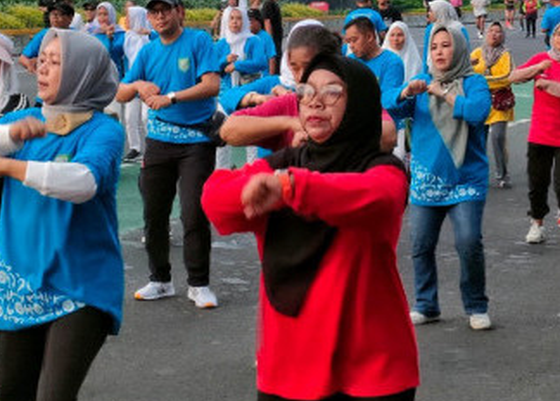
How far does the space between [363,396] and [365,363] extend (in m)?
0.09

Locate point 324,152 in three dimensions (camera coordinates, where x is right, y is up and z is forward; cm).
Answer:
(12, 13, 427)

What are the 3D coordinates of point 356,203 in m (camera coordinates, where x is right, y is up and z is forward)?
(0.20, -0.01, 4.12)

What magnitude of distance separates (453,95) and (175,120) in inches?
69.5

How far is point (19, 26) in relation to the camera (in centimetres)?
4496

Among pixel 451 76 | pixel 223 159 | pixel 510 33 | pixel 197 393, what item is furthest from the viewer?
pixel 510 33

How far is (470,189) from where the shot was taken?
9.27 meters

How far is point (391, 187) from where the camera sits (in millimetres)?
4185

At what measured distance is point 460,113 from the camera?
9.12 metres

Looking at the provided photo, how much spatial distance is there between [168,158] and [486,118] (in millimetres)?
2002

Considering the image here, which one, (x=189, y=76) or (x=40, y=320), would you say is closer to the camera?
(x=40, y=320)

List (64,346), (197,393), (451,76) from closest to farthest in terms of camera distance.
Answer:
(64,346), (197,393), (451,76)

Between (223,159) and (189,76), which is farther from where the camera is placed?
(223,159)

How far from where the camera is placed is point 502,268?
11394 mm

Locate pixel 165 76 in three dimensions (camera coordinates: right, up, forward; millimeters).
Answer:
(-707, 761, 9889)

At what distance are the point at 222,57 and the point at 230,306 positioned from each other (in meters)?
1.57

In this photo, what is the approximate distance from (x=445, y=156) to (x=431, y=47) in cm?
65

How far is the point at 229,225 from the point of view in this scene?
420 cm

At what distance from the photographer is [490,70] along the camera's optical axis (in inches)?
588

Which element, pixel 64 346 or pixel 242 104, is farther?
pixel 242 104

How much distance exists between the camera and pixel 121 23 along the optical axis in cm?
2060

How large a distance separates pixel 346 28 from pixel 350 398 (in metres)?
5.63

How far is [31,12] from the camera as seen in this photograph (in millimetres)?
47180
